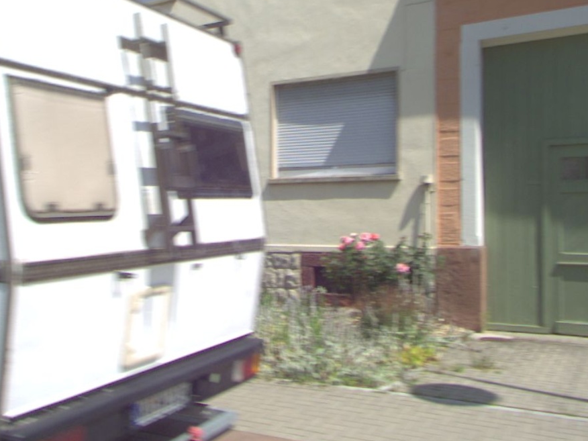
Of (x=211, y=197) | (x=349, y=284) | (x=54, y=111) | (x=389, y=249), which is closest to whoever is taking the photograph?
(x=54, y=111)

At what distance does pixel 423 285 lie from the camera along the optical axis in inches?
308

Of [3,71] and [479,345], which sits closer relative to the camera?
[3,71]

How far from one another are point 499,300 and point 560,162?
173cm

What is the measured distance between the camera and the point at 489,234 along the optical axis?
859 cm

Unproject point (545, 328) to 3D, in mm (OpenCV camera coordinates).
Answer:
(2953, 1242, 8350)

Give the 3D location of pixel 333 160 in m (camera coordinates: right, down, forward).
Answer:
(0.53, -0.80, 9.34)

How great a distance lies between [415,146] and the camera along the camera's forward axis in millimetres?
8771

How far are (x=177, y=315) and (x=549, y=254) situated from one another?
6.06m

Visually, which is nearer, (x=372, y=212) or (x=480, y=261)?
(x=480, y=261)

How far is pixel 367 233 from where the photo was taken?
905 centimetres

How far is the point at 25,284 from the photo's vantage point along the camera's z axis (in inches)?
96.3

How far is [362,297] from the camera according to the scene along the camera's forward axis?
7907 mm

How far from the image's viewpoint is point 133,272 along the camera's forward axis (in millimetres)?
3077

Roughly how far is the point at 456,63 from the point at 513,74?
0.68 metres

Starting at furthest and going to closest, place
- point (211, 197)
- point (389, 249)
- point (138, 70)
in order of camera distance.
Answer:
point (389, 249)
point (211, 197)
point (138, 70)

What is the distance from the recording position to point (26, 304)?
2.46m

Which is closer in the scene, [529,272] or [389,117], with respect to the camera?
[529,272]

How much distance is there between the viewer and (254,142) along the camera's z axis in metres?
4.33

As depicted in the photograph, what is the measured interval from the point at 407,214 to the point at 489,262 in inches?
45.0

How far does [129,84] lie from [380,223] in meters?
6.13

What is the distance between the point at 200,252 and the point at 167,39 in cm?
108

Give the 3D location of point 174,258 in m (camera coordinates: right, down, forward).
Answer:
(-0.57, 0.18, 3.10)
